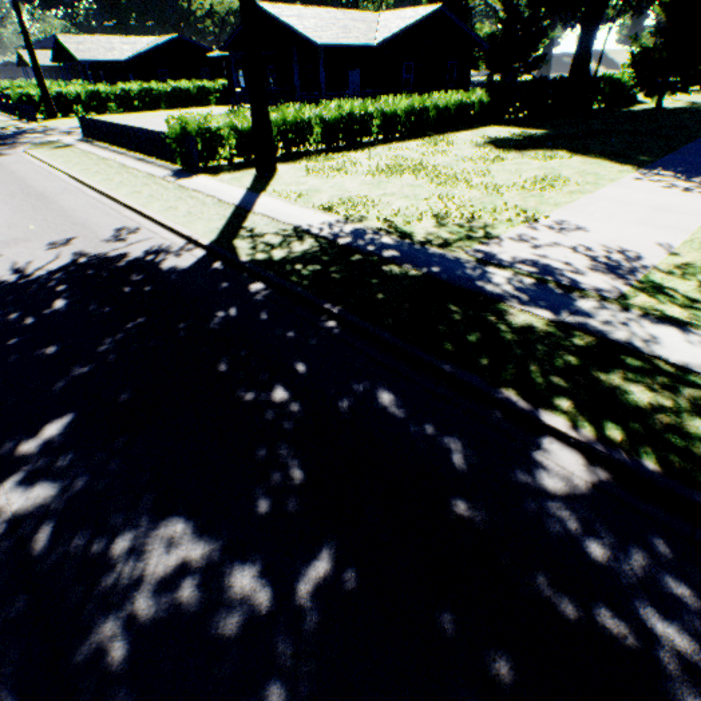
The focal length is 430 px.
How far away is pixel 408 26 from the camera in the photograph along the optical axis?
26143 millimetres

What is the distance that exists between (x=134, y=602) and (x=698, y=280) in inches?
372

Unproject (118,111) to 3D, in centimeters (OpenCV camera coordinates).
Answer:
(-2292, -2365, 4136)

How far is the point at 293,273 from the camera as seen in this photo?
7923 millimetres

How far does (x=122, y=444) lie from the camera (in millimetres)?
4584

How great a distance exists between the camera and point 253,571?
343cm

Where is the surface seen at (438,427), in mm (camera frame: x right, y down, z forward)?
(953, 825, 4707)

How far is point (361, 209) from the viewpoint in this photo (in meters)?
11.6

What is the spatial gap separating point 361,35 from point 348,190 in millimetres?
18939

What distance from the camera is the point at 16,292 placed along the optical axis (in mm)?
7741

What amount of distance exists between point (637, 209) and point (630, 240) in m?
2.70

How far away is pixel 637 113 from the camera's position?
3132 centimetres

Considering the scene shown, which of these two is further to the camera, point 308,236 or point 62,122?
point 62,122

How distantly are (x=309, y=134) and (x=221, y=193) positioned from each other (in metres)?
7.91

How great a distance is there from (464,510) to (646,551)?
1429mm

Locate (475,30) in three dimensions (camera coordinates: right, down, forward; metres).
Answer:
(16.85, -43.39, 55.89)

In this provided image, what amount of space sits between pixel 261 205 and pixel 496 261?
269 inches

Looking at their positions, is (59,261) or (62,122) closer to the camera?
(59,261)

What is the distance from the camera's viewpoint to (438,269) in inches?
313

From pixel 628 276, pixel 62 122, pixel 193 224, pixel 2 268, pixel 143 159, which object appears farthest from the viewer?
pixel 62 122

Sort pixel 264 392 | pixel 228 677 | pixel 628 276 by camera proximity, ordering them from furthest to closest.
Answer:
1. pixel 628 276
2. pixel 264 392
3. pixel 228 677

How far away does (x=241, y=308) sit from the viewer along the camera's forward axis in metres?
7.08

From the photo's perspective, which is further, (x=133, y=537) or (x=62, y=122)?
(x=62, y=122)
